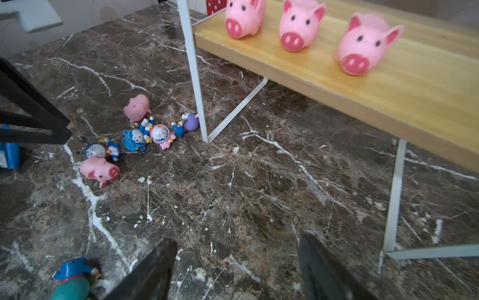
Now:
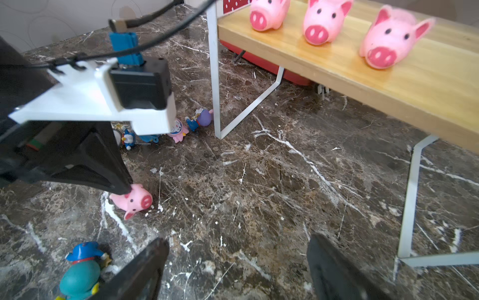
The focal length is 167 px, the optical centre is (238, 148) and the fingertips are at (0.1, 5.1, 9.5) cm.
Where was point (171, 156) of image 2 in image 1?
[158, 164]
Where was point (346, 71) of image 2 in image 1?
[322, 78]
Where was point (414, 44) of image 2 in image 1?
[385, 50]
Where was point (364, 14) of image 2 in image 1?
[343, 14]
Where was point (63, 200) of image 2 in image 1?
[49, 217]
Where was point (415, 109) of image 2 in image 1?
[387, 117]
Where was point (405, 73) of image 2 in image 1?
[380, 77]
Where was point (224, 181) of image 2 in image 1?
[213, 186]
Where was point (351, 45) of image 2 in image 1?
[328, 49]
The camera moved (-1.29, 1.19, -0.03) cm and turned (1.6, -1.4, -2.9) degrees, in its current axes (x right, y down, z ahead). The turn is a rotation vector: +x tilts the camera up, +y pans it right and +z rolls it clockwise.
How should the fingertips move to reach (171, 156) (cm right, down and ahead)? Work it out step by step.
In image 1: (158, 164)
Lens distortion: small
Corrected for the turn = (158, 164) rotated by (-1.6, 1.4, 2.9) degrees = (162, 165)
Disparity in x = 162 - 171 = -9 px, too small to triangulate
Depth by eye ≈ 26.4 cm
Right of the camera = (x - centre x) × depth / focal length = (171 - 238) × 26.4 / 167 = -10.6 cm
Down from the camera = (y - centre y) × depth / focal length = (156 - 148) × 26.4 / 167 = 1.3 cm
From the fingertips = (right, down, depth) - fingertips = (-10.6, 1.3, 26.4) - (0.1, 5.1, 9.5) = (-10.7, -3.8, 16.9) cm
Would the fingertips close on that exact spot? no
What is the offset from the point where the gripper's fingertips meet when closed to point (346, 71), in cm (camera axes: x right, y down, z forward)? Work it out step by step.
In image 1: (322, 78)
Lens distortion: small
Corrected for the turn = (322, 78) rotated by (-1.6, 1.4, 2.9) degrees = (330, 87)
Disparity in x = 330 - 346 = -16 px
Pixels from centre = 330 - 238 = 92 px
Depth = (focal length × move right - pixels from centre × move ahead) / disparity = (167 × (-1.29) - 92 × (-0.03)) / (-16) = (-215.43 - (-2.76)) / (-16) = -212.67 / (-16) = 13.3 cm
Right of the camera ≈ 8.6 cm
Down from the camera ≈ -5.7 cm
From the fingertips = (right, down, depth) - fingertips = (8.6, -5.7, 13.3) - (0.1, 5.1, 9.5) = (8.5, -10.8, 3.8) cm
Would the fingertips close on that exact spot? no
